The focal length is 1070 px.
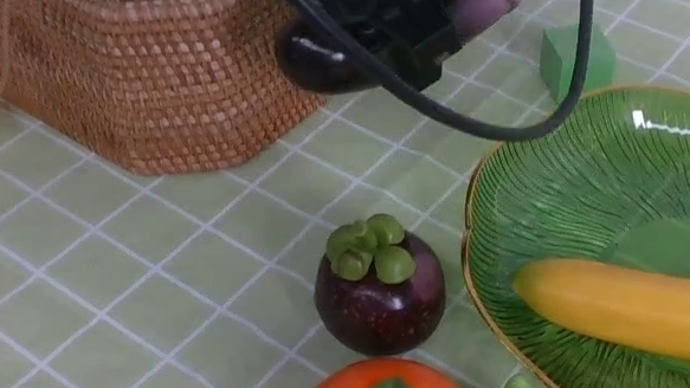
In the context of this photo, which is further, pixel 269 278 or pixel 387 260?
pixel 269 278

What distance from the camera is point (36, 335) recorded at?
0.547 m

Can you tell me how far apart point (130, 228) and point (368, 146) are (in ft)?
0.492

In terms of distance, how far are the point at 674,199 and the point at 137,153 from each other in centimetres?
30.4

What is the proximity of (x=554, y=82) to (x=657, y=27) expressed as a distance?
11.0 cm

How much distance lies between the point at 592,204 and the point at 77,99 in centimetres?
29.4

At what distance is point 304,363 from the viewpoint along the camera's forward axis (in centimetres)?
53.1

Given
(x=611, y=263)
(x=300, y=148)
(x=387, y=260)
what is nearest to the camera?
(x=387, y=260)

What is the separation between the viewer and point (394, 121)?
0.663 m

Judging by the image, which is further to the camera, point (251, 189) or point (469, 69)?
point (469, 69)

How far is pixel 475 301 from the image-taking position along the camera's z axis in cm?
50.6

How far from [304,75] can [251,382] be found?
15.2 cm

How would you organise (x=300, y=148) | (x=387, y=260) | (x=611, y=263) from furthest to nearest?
1. (x=300, y=148)
2. (x=611, y=263)
3. (x=387, y=260)

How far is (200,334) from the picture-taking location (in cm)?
54.5

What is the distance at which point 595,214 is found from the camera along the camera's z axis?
59.5 centimetres

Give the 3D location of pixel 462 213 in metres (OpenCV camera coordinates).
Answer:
(0.066, 0.011, 0.605)

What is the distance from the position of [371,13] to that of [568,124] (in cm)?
19.1

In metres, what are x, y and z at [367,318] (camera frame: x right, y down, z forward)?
(0.010, 0.058, 0.497)

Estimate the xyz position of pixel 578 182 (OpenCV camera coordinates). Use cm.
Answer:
(13.1, -0.6, 60.1)

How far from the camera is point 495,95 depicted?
2.228ft

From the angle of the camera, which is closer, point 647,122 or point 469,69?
point 647,122

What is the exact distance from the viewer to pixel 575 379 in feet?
1.678

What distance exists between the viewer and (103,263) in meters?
0.582
